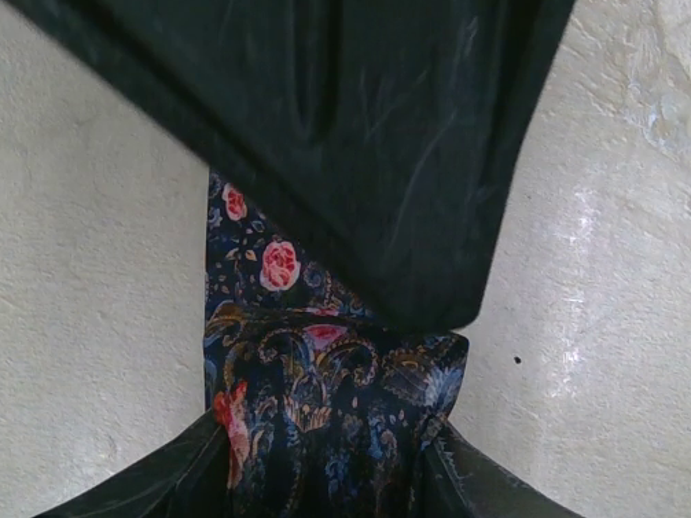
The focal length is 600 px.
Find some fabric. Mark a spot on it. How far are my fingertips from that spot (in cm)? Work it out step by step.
Where the fingertips would meet: pixel (332, 404), depth ≈ 14.8 cm
Fabric: pixel (331, 389), depth ≈ 11.2 cm
Forward = object depth − fingertip depth = 11.2 − 14.8 = -3.6 cm
Right of the fingertips ≈ 0.2 cm
Down from the fingertips ≈ -0.9 cm
Distance = √(forward² + right² + down²) = √((-3.6)² + 0.2² + (-0.9)²) = 3.7 cm
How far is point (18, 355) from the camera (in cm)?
15.9
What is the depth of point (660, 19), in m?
0.166
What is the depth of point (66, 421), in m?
0.158
